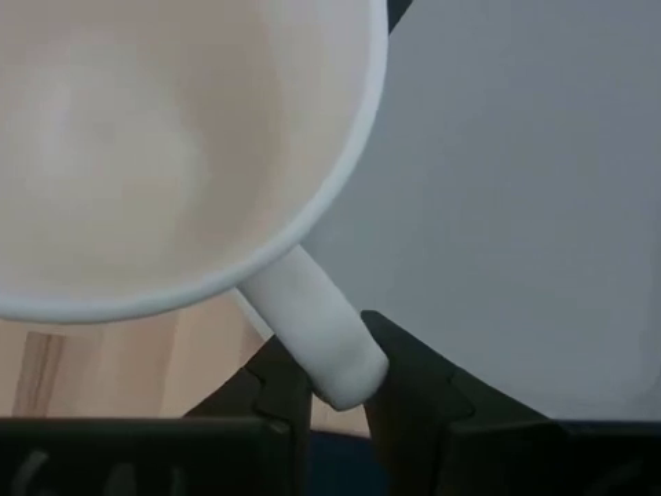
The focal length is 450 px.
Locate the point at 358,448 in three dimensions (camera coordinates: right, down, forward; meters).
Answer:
(0.019, 0.137, 0.306)

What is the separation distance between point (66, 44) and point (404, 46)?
0.891 ft

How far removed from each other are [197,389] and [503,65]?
0.326 meters

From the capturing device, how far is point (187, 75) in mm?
113

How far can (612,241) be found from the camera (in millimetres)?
377

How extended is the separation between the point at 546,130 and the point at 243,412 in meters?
0.371

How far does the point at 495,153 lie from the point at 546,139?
0.154ft

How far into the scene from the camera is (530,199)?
0.358m

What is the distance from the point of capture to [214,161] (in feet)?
0.377

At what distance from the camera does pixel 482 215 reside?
13.60 inches

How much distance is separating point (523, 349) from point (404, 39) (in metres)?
0.248

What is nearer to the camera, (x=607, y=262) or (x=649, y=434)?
(x=649, y=434)

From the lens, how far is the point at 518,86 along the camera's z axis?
358 mm

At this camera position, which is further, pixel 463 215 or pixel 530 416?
pixel 463 215

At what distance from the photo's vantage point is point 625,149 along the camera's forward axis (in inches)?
15.11

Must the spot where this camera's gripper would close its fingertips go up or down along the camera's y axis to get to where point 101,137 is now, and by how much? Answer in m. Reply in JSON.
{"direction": "up", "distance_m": 0.048}

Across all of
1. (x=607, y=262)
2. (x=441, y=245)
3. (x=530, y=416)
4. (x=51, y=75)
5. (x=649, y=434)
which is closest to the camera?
(x=649, y=434)

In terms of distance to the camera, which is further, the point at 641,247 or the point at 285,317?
the point at 641,247

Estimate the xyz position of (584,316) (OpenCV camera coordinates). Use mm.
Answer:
(198, 54, 367)

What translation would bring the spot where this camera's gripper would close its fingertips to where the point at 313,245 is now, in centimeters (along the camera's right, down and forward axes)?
(-1.3, -2.1, 19.9)

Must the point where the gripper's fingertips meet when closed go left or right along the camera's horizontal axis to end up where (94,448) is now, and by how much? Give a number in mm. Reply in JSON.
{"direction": "left", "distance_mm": 20}

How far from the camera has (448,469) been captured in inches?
2.35

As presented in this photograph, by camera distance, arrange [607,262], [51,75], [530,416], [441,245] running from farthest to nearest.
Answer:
[607,262], [441,245], [51,75], [530,416]

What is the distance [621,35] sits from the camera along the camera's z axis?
1.268 feet

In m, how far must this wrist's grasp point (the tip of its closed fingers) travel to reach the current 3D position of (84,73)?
0.091

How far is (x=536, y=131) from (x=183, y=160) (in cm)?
32.1

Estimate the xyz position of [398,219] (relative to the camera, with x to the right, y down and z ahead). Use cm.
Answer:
(4.8, -2.0, 32.7)
